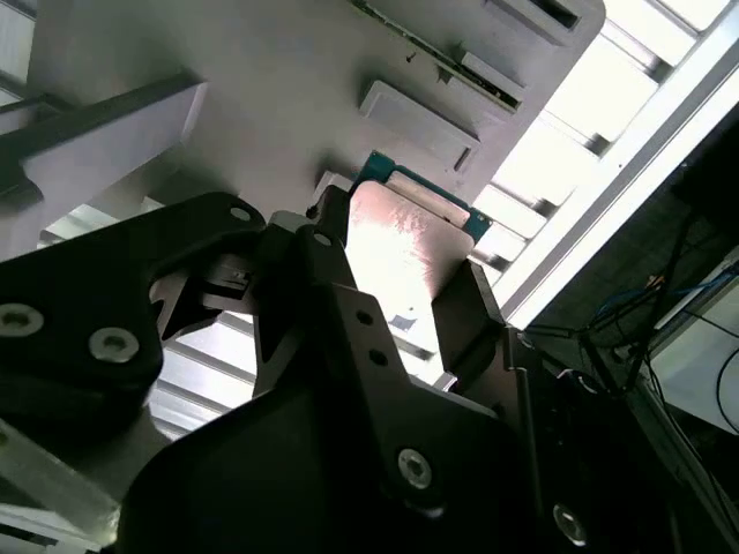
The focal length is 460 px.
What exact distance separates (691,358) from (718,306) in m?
0.17

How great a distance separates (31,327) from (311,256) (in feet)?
0.18

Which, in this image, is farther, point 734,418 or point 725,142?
point 734,418

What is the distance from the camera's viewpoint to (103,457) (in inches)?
2.43

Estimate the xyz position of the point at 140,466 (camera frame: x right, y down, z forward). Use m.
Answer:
(-0.032, 0.027, 0.063)

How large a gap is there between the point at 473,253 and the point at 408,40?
121 millimetres

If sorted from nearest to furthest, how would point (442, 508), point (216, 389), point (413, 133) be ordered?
1. point (442, 508)
2. point (413, 133)
3. point (216, 389)

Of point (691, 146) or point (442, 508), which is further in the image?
point (691, 146)

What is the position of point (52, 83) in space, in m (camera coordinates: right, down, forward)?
(-0.151, -0.091, 0.216)

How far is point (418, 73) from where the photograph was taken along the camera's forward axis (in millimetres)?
206

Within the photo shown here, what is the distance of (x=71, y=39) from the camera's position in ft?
0.68

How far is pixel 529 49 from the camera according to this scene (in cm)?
19.9

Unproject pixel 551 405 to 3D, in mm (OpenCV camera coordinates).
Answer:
(39, 28, 96)

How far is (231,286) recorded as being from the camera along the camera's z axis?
0.11m

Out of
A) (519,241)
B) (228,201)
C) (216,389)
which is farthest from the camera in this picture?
(216,389)

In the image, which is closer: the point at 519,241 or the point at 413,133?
the point at 413,133

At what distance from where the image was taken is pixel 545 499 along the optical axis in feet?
0.23

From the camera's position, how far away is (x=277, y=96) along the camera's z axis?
8.44 inches

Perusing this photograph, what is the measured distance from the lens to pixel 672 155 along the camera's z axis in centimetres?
22.7

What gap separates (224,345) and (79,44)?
18.4 cm

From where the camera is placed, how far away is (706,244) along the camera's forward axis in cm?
113.5

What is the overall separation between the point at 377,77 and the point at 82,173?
12.9 cm

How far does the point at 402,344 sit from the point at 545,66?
0.585 ft
